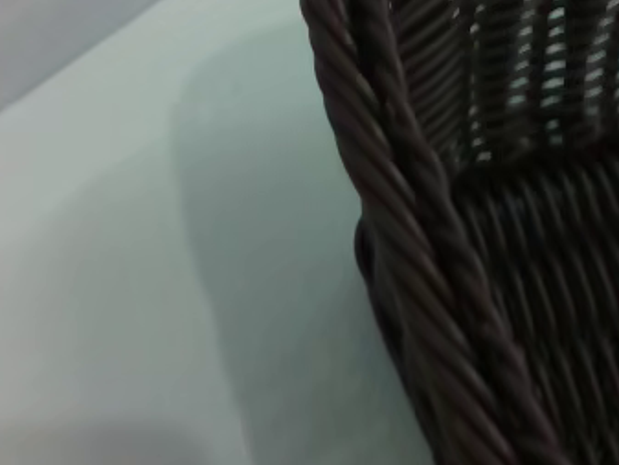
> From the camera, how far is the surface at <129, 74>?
39.1 cm
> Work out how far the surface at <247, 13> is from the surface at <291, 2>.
1.7 cm
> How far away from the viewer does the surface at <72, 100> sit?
38.4 cm
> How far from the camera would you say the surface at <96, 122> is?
38.2 cm
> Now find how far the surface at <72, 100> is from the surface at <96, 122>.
1.2 cm
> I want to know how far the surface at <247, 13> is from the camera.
40.7 cm
